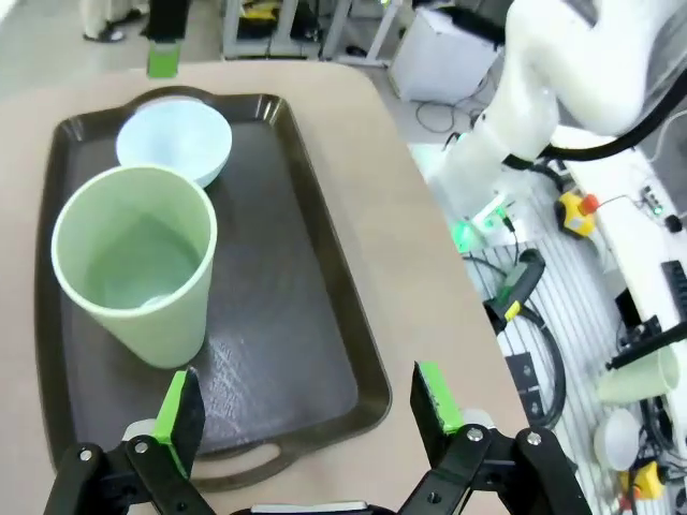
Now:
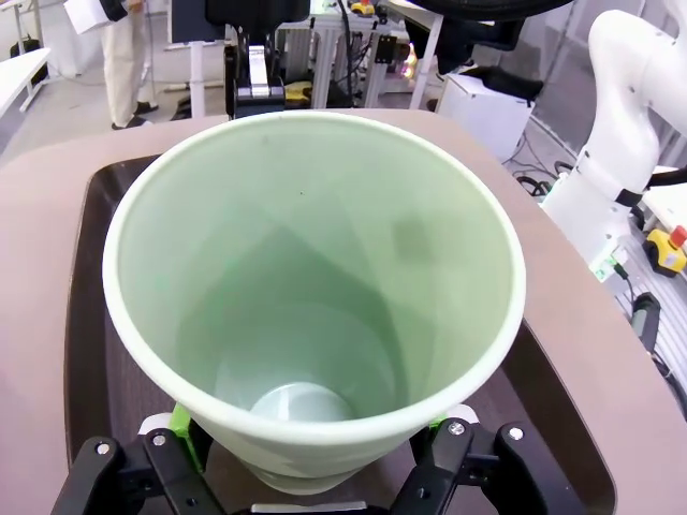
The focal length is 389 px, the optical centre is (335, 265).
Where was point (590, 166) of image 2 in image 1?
[485, 129]
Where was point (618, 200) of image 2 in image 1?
[506, 162]
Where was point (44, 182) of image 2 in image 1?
[17, 126]
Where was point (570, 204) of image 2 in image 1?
[464, 158]
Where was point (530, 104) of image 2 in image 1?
[497, 49]
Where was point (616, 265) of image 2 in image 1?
[505, 219]
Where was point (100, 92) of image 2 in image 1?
[74, 2]
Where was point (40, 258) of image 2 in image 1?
[14, 189]
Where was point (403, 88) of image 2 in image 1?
[377, 13]
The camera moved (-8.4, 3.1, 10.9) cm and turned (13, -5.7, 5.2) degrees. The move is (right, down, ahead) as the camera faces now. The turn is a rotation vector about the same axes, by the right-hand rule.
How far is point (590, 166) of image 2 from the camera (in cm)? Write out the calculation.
Match in image 1: (485, 129)
Lens distortion: too large to triangulate
Depth ≈ 44.5 cm
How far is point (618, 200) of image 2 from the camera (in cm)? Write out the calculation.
Match in image 1: (506, 162)
Lens distortion: too large to triangulate
Depth ≈ 43.0 cm
